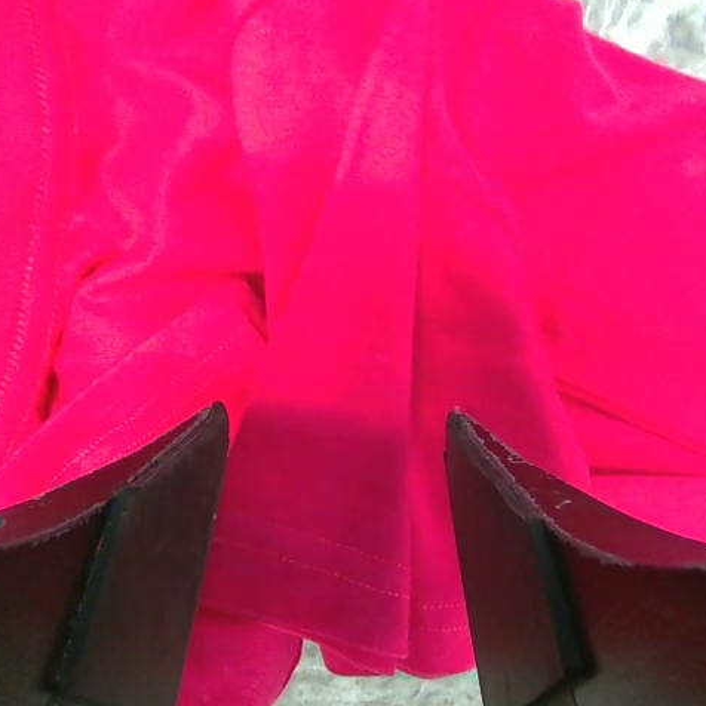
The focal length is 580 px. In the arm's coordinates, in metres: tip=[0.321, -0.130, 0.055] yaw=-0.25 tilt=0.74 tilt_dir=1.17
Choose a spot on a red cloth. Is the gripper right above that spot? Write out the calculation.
Red cloth: pixel (341, 217)
Spot straight below the gripper: (332, 413)
Offset right in the image ~ 0.004 m
Offset up in the image ~ 0.054 m
Image right, in the arm's axes = (cos(yaw), sin(yaw)) = (cos(-0.25), sin(-0.25)) = (0.969, -0.247)
Image up, in the arm's axes = (-sin(yaw), cos(yaw)) = (0.247, 0.969)
Move = offset right * image right + offset up * image up = 0.004 * (0.969, -0.247) + 0.054 * (0.247, 0.969) = (0.017, 0.051) m
Goal = tip + move = (0.321, -0.130) + (0.017, 0.051) = (0.338, -0.079) m
Length of the move = sqrt(0.017**2 + 0.051**2) = 0.054 m
Lined up (within 0.02 m)? 0.054 >= 0.02, so no
